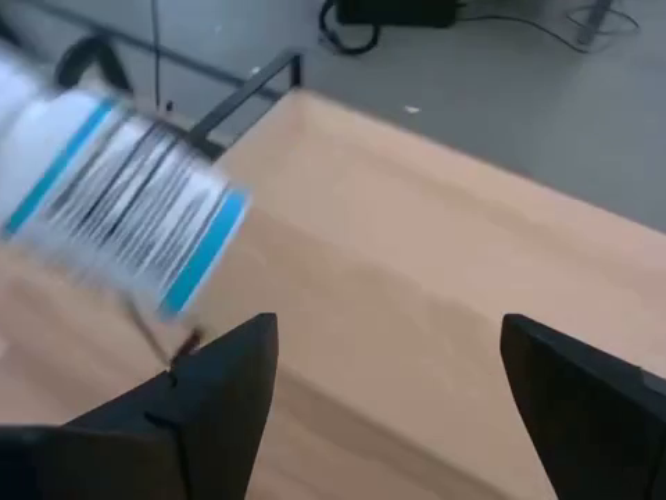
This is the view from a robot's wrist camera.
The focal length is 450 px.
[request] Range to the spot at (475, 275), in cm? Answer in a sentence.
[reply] From the lens, the spot at (475, 275) is about 25.9 centimetres away.
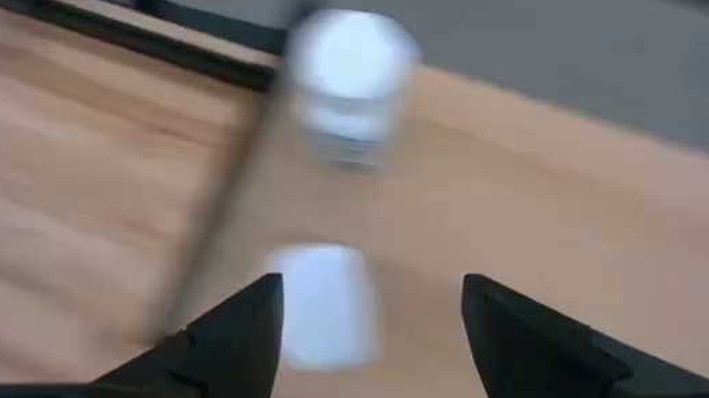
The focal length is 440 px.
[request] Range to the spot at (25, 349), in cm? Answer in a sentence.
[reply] From the lens, the spot at (25, 349) is about 37.7 centimetres away.
